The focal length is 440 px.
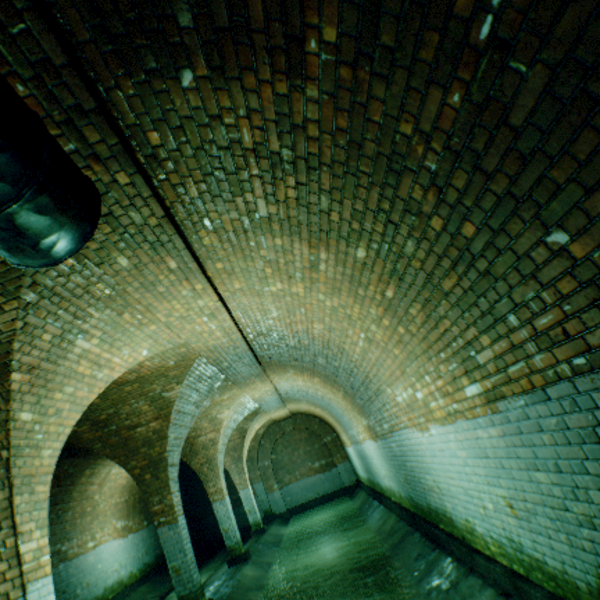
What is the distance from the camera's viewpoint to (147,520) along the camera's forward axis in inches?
747

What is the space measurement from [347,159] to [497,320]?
1413mm

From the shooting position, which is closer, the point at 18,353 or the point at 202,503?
the point at 18,353

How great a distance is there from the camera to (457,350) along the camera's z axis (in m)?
3.81

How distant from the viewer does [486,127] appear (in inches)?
82.7

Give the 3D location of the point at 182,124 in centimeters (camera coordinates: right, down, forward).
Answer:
(-79, -117, 295)

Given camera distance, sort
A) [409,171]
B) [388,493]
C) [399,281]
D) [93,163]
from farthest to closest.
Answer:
[388,493], [399,281], [93,163], [409,171]

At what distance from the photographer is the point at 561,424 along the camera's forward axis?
284 cm

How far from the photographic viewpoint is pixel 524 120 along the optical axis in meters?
1.93

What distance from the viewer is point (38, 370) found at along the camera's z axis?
14.3 feet

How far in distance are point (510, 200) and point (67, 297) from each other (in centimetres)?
385

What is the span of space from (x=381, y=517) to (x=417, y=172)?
39.4 ft

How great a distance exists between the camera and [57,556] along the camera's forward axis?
39.5 ft

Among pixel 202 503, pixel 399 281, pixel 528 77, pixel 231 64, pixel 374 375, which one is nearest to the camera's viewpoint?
pixel 528 77

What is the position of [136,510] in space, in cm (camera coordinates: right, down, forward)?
(-700, 901, 1812)

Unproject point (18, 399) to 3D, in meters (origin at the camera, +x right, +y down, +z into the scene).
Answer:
(-2.85, 1.00, 4.21)

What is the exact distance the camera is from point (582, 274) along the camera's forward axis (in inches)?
84.1

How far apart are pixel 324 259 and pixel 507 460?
2.39m

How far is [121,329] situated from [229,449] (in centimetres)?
1408

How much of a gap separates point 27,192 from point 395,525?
11023mm

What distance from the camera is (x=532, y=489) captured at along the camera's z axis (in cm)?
360

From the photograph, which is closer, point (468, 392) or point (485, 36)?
point (485, 36)

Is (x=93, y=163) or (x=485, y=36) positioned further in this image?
(x=93, y=163)
